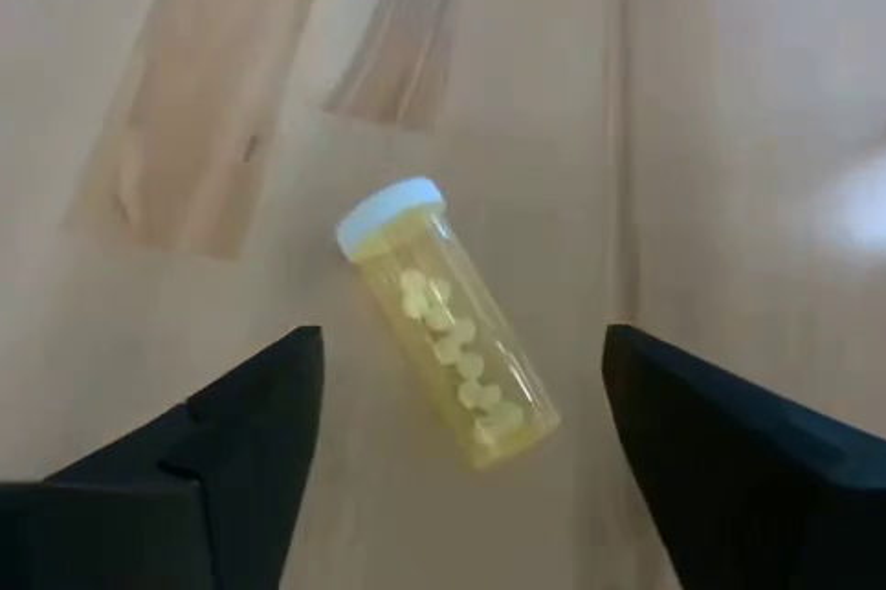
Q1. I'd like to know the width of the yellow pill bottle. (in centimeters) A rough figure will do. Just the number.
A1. 3

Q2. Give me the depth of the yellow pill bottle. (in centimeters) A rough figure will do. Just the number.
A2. 14

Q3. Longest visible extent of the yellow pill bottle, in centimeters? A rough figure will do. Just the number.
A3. 7

